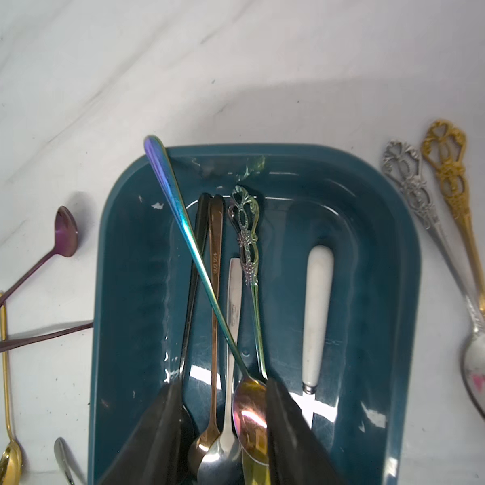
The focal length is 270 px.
For the next grasp on the storage box at x=130, y=293, shift left or shift right?
left
Tell me which way, left or right, the TCP should go for the rainbow-iridescent spoon at x=195, y=247.
left
how far do the fingers have to go forward to get to the storage box at x=130, y=293
(Unit: inches)
3.6 inches
How far must the jaws travel forward to reach the level of the rainbow-iridescent spoon at x=195, y=247, in inches?
3.1 inches
